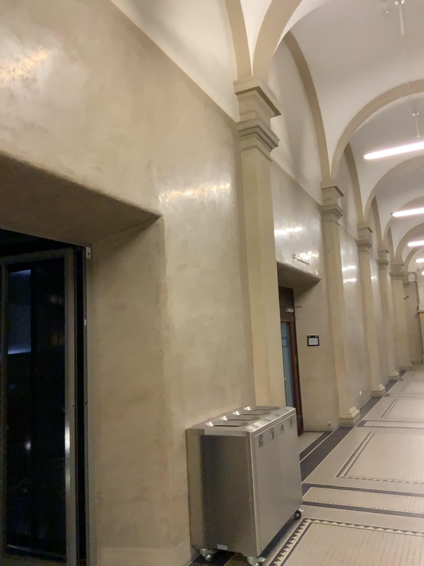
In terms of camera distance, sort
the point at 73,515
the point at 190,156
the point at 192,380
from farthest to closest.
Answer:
the point at 190,156, the point at 192,380, the point at 73,515

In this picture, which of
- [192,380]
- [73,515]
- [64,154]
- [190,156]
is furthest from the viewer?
[190,156]

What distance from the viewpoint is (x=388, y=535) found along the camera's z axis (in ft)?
12.9

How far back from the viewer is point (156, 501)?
3.53m

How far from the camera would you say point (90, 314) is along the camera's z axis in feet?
12.5

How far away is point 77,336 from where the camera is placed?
378cm

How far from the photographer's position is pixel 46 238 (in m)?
3.56

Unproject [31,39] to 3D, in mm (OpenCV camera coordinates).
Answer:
(-1036, -1362, 2697)

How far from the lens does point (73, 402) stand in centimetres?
370

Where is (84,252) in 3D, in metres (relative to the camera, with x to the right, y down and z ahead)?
(-1.05, -0.20, 3.86)

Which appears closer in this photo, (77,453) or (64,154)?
(64,154)

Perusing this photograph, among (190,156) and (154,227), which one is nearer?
(154,227)

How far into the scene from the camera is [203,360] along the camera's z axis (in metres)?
4.27

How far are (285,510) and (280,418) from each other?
2.76 ft

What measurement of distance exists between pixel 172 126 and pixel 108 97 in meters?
0.91

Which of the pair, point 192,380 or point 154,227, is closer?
point 154,227

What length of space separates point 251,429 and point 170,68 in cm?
319

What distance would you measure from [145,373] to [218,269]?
1.52m

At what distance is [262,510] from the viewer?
3641 millimetres

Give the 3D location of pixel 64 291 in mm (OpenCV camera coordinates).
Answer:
(-1223, 124, 3900)

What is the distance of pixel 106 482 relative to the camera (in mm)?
3617

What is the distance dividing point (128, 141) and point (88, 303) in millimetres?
1317

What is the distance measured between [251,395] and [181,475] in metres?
1.43
